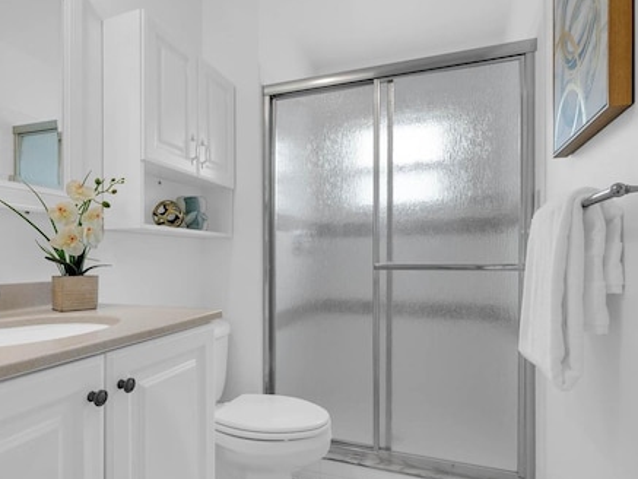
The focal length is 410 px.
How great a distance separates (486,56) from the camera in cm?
184

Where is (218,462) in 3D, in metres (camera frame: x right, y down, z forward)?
(-0.44, 0.96, 1.71)

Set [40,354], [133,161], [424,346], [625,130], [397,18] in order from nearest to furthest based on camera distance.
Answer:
1. [40,354]
2. [625,130]
3. [133,161]
4. [424,346]
5. [397,18]

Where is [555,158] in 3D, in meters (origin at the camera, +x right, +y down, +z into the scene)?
(0.80, -0.28, 1.43)

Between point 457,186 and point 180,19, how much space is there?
1642mm

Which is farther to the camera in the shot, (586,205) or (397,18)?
(397,18)

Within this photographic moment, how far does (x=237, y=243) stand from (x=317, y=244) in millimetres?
440

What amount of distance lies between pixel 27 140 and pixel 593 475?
6.19 ft

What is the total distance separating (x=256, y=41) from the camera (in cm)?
220

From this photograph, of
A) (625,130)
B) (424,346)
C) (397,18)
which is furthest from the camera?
(397,18)

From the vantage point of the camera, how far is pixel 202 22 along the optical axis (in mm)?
2303

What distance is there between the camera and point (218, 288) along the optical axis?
85.6 inches

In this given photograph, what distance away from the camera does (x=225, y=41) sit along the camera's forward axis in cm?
226

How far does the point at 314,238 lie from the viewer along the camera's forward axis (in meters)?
2.08

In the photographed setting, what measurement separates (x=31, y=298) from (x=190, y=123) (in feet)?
3.08

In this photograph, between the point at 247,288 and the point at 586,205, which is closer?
the point at 586,205

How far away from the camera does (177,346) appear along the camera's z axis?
1.02m

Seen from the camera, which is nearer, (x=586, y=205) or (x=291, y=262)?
(x=586, y=205)

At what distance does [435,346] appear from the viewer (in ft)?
6.14

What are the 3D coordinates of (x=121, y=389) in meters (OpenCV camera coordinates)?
(-0.42, 0.32, 0.84)

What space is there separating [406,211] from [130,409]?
1.44m

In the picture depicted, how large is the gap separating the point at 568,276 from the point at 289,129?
5.12 ft

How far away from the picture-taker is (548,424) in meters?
1.53
